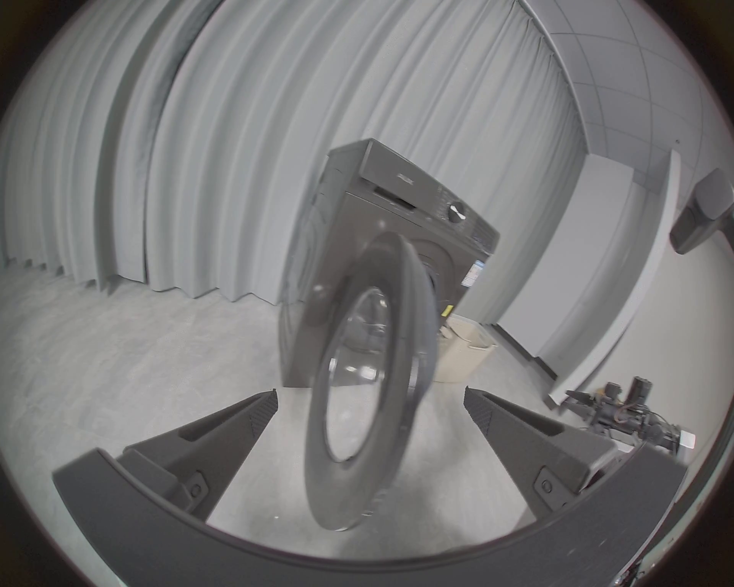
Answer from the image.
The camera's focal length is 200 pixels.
Operator: Is the spot at (437, 234) less than 29 in from the camera? Return a boolean.
Robot: True
Operator: Find the distance between the spot at (520, 349) and the camera. I need it in inches.
Robot: 86.8 in.
Operator: Tell me which of the spot at (261, 415) and the spot at (238, 294) sits nearer to the lens.
Robot: The spot at (261, 415).
